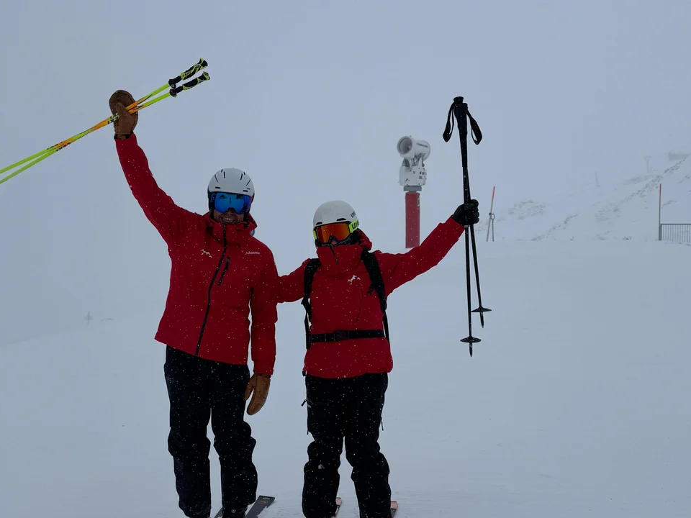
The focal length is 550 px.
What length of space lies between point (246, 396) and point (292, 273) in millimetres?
873

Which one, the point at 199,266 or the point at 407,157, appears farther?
the point at 407,157

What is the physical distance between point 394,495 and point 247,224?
2.40 m

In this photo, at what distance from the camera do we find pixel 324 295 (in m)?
3.51

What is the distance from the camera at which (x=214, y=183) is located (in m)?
3.53

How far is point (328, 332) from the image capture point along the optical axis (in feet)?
11.5

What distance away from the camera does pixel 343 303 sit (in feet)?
11.4

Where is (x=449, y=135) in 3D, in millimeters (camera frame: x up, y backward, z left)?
(984, -4373, -829)

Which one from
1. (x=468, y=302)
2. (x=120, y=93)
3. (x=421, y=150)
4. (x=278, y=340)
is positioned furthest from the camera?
(x=421, y=150)

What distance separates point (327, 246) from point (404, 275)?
54 cm

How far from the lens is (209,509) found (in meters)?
3.55

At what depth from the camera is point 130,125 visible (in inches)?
130

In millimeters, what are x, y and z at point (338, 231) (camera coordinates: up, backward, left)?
(179, -3525, 44)

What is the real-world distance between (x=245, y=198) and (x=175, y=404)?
1.38 metres

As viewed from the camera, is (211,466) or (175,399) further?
(211,466)

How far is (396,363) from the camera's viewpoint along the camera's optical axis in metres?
7.52

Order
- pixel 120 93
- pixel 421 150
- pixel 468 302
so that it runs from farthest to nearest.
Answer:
pixel 421 150
pixel 468 302
pixel 120 93

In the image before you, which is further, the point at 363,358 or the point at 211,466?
the point at 211,466

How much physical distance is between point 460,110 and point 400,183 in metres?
9.96

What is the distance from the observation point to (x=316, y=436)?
139 inches

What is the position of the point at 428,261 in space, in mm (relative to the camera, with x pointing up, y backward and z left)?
(-16, -3617, -548)

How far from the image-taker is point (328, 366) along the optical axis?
11.2 ft

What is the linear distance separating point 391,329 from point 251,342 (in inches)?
218
